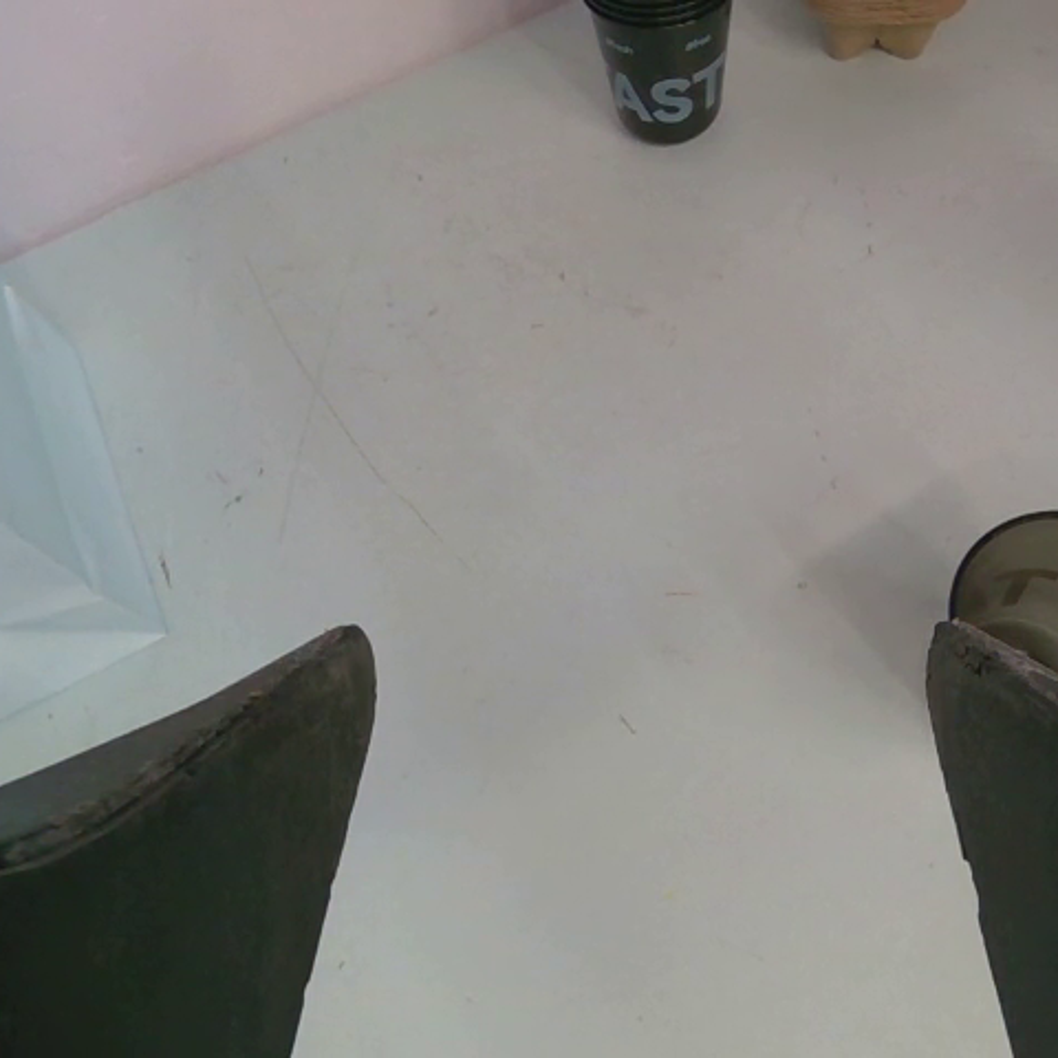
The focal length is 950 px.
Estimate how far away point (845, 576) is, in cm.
45.1
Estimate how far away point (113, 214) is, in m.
0.597
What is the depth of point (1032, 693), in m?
0.110
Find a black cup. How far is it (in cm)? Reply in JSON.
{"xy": [671, 115], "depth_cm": 56.3}
